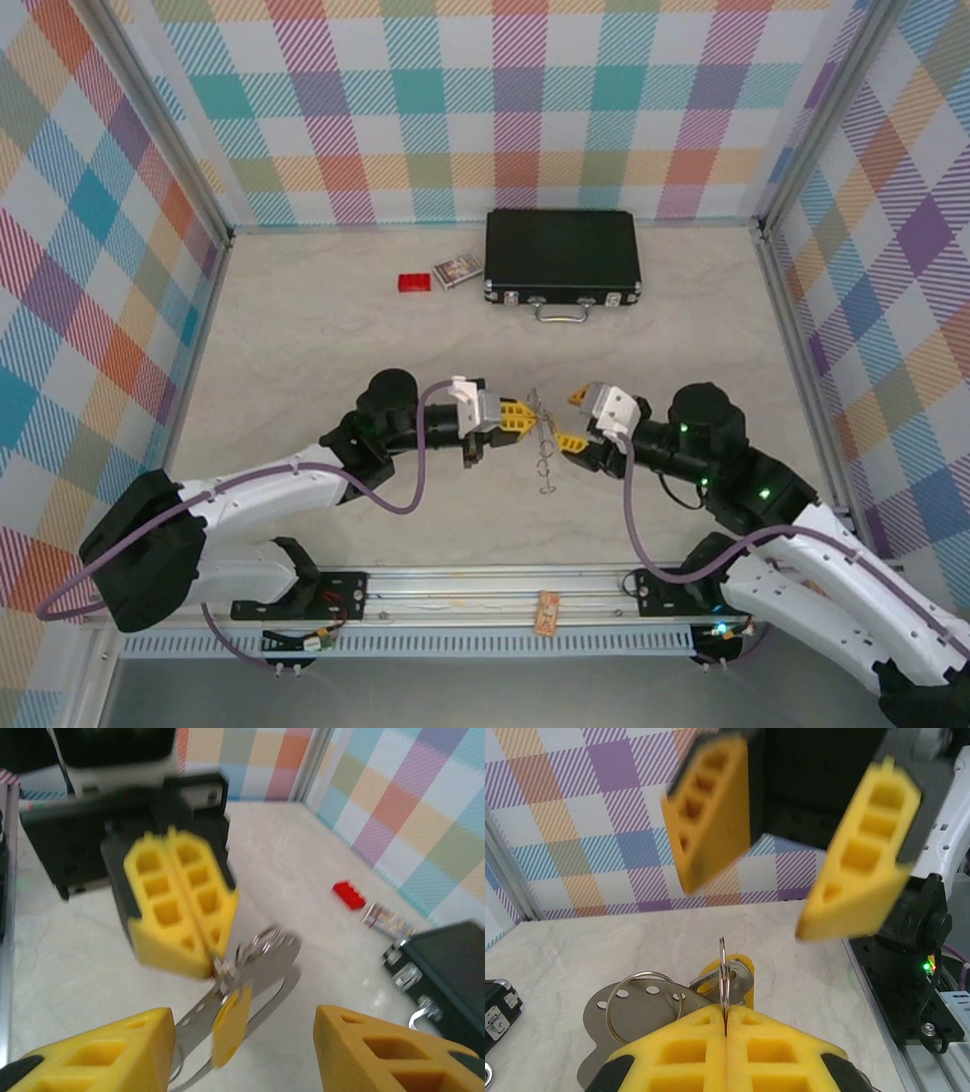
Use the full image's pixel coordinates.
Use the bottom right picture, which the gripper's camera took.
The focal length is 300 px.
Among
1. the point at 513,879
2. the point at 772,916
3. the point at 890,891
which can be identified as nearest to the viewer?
the point at 890,891

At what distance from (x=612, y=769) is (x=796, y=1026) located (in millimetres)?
582

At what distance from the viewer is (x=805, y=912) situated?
94mm

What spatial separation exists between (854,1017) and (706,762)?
0.35 metres

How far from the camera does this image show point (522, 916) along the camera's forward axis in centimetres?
76.7

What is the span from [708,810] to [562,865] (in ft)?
2.37

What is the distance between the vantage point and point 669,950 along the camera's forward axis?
20.95 inches

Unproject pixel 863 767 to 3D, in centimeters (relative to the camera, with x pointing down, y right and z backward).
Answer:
(-6.0, 5.9, -12.3)

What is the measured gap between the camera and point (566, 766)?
0.60 metres

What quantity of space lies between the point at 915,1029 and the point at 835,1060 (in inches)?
13.10

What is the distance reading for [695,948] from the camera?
20.77 inches

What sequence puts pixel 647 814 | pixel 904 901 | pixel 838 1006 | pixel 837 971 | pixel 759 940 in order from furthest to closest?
pixel 647 814 → pixel 759 940 → pixel 837 971 → pixel 838 1006 → pixel 904 901

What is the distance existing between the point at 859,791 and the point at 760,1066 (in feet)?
0.29

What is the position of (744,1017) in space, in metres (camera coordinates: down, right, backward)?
(0.030, 0.006, -0.083)

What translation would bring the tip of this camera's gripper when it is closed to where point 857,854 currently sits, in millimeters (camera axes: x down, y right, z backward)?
(-54, 43, -3)

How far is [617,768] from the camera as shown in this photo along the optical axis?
59.8 cm

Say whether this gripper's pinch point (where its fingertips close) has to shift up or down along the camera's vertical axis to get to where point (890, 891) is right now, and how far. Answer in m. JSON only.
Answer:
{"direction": "up", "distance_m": 0.041}

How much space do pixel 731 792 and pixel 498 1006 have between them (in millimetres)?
452

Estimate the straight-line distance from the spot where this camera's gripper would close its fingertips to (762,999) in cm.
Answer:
32.9

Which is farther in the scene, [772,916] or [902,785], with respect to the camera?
[772,916]

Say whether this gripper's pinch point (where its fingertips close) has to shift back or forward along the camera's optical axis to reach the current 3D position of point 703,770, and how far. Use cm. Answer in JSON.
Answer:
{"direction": "forward", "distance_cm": 2.7}

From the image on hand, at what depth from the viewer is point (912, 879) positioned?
1.021 feet

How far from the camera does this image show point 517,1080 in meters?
0.35

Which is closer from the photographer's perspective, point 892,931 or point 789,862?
point 892,931

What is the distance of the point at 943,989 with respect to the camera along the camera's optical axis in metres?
0.38

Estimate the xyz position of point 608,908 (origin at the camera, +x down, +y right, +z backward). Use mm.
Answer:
(-6, -299, -772)

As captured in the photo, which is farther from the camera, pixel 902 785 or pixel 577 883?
pixel 577 883
